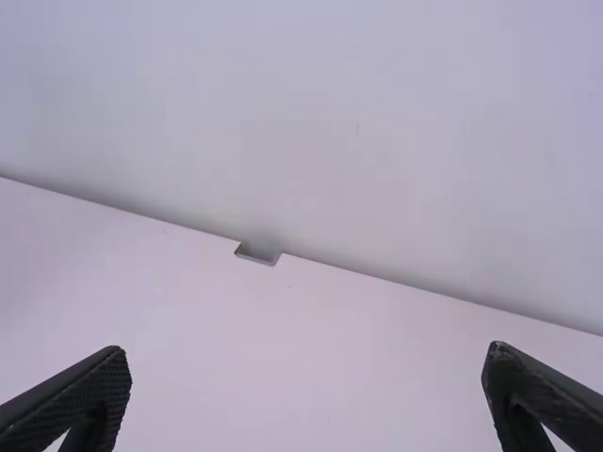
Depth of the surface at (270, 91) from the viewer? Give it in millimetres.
Roughly 429 mm.
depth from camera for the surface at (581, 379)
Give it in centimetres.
Roughly 40.6 cm.
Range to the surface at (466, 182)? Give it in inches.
Roughly 16.4 in.
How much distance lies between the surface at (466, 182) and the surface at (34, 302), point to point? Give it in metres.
Roughly 0.541 m.
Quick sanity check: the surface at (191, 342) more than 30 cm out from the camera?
Yes.
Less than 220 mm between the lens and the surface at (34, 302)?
No.
